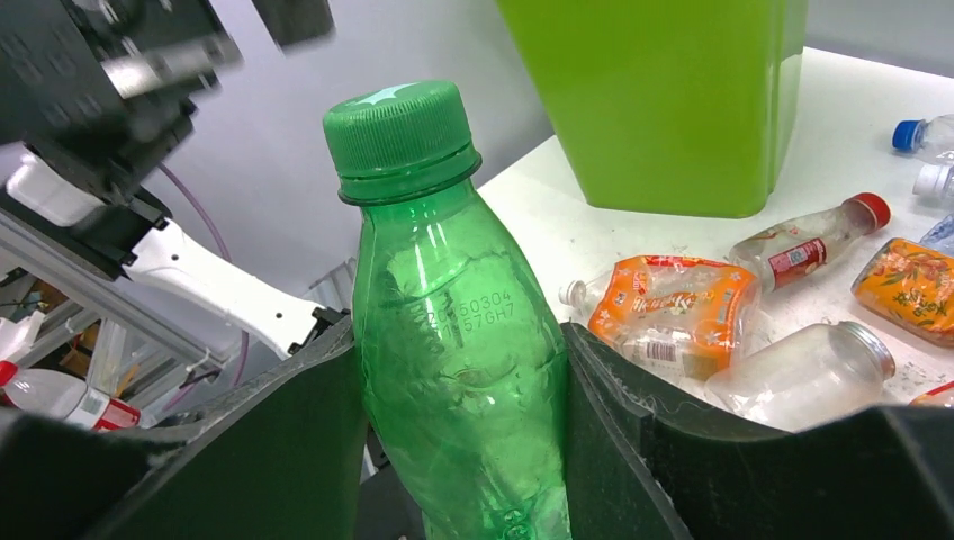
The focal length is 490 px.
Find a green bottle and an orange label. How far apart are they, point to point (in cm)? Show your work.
Green bottle: pixel (461, 348), depth ≈ 10.2 cm
Orange label: pixel (902, 287), depth ≈ 40.2 cm
Offset across the image ≈ 36.0 cm
Depth offset = 40.2 - 10.2 = 30.0 cm
Total distance = √(offset across the image² + depth offset²) = √(36.0² + 30.0²) = 46.9 cm
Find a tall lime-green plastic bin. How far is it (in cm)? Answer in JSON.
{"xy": [664, 75], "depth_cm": 46.3}
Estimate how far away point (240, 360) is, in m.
0.80
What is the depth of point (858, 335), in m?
0.38
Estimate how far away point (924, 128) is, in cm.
51.3
